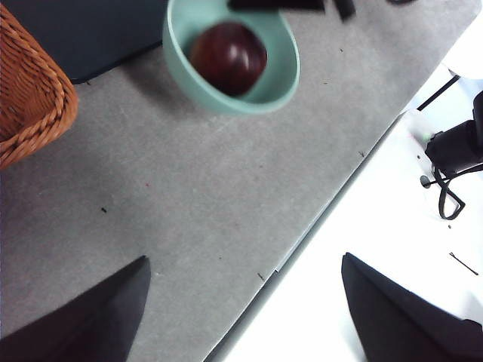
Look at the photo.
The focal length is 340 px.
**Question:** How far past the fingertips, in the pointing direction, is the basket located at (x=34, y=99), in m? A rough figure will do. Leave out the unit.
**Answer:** 0.16

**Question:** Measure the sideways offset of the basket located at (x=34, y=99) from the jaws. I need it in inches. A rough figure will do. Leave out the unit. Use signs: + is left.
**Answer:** +6

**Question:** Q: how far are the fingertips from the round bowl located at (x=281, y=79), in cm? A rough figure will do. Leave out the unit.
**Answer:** 25

